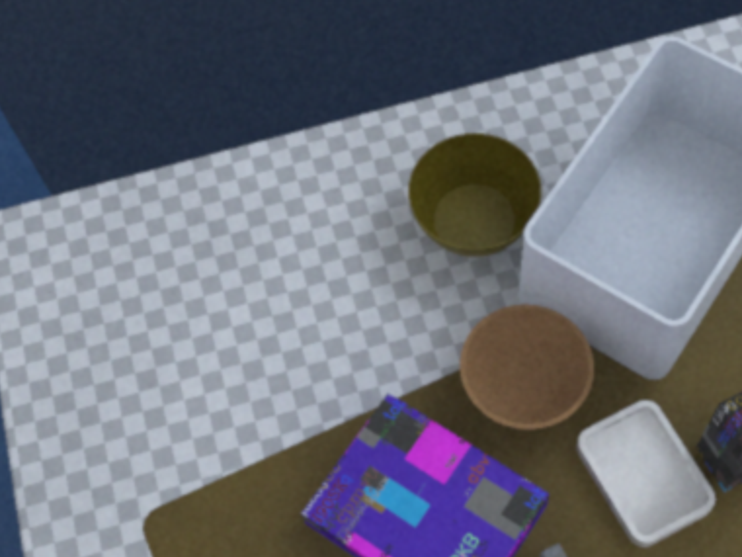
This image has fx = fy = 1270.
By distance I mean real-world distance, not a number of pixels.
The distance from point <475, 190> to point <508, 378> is 5.5 in.
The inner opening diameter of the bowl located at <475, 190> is 3.3 in.
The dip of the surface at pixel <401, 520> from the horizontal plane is 0°.
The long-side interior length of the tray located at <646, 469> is 2.8 in.
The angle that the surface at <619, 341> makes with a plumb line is 0°.
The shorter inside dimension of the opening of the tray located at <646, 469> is 1.9 in.
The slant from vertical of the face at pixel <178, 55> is 0°.
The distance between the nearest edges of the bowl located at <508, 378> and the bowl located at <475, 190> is 1.5 in.
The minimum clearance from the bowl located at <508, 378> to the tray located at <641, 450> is 0.6 in.
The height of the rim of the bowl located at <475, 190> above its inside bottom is 1.6 in.
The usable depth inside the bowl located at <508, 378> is 1.0 in.
